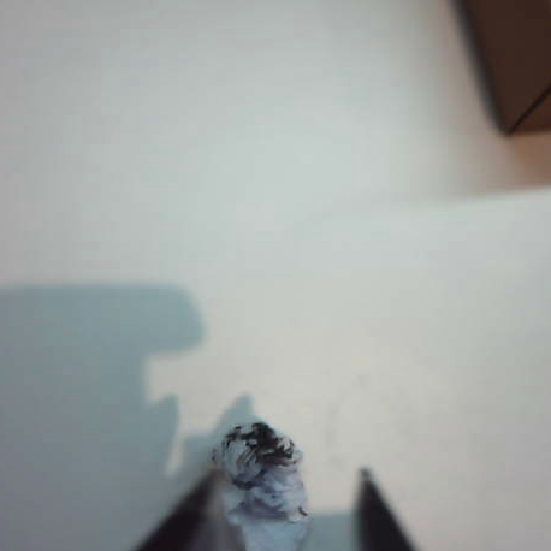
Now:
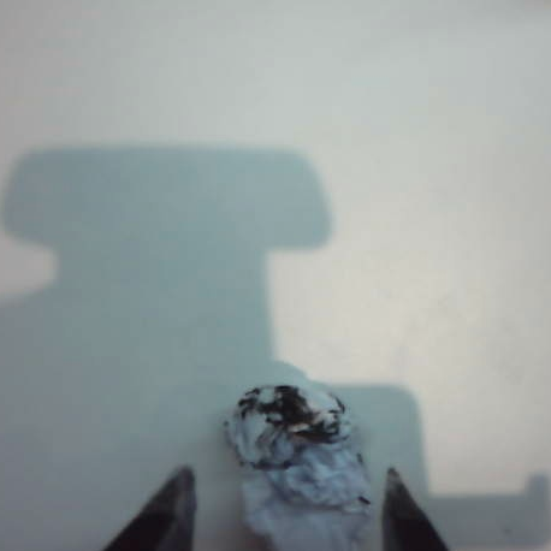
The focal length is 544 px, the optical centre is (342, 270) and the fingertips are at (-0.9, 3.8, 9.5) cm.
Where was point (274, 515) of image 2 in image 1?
[241, 522]
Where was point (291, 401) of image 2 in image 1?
[264, 431]
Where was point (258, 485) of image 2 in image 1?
[233, 496]
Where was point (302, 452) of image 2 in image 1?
[264, 474]
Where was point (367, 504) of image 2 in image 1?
[305, 516]
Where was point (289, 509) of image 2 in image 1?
[249, 519]
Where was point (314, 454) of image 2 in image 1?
[272, 474]
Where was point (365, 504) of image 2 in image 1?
[303, 516]
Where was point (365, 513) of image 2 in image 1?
[303, 522]
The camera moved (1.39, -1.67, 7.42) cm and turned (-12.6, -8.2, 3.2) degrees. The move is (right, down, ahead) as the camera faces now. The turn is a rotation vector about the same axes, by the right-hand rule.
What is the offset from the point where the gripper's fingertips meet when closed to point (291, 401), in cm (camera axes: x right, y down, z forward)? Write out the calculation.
Same point in image 1: (264, 431)
Lens distortion: small
Without the rotation = (264, 431) rotated by (12.6, 8.2, -3.2) degrees = (350, 308)
Disparity in y = 308 - 401 = -93 px
Pixels from centre = 308 - 270 = 38 px
Depth = (focal length × move down - pixels from centre × move ahead) / disparity = (544 × (-1.67) - 38 × 7.42) / (-93) = (-908.48 - 281.96) / (-93) = -1190.44 / (-93) = 12.8 cm
Right of the camera = (x - centre x) × depth / focal length = (291 - 342) × 12.8 / 544 = -1.2 cm
Down from the camera = (y - centre y) × depth / focal length = (401 - 270) × 12.8 / 544 = 3.1 cm
Offset = (right, down, depth) - fingertips = (-1.2, 3.1, 12.8) - (-0.9, 3.8, 9.5) = (-0.3, -0.7, 3.3) cm
Would closing now pinch that exact spot? no
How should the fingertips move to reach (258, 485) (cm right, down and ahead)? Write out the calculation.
Same point in image 1: (233, 496)
Lens distortion: small
Without the rotation = (233, 496) rotated by (12.6, 8.2, -3.2) degrees = (325, 366)
Disparity in y = 366 - 485 = -119 px
Pixels from centre = 366 - 270 = 96 px
Depth = (focal length × move down - pixels from centre × move ahead) / disparity = (544 × (-1.67) - 96 × 7.42) / (-119) = (-908.48 - 712.32) / (-119) = -1620.8 / (-119) = 13.6 cm
Right of the camera = (x - centre x) × depth / focal length = (258 - 342) × 13.6 / 544 = -2.1 cm
Down from the camera = (y - centre y) × depth / focal length = (485 - 270) × 13.6 / 544 = 5.4 cm
Offset = (right, down, depth) - fingertips = (-2.1, 5.4, 13.6) - (-0.9, 3.8, 9.5) = (-1.2, 1.6, 4.1) cm
Would closing now pinch that exact spot? no
